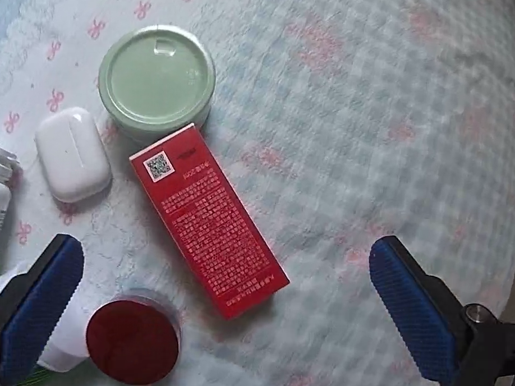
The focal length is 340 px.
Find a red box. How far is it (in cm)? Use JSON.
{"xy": [221, 245], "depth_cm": 17.5}
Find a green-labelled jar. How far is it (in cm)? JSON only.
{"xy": [156, 76], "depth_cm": 19.3}
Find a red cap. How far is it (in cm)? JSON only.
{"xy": [131, 339], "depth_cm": 16.0}
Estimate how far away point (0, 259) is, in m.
0.19
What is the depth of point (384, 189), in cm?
22.7
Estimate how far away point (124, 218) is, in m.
0.21
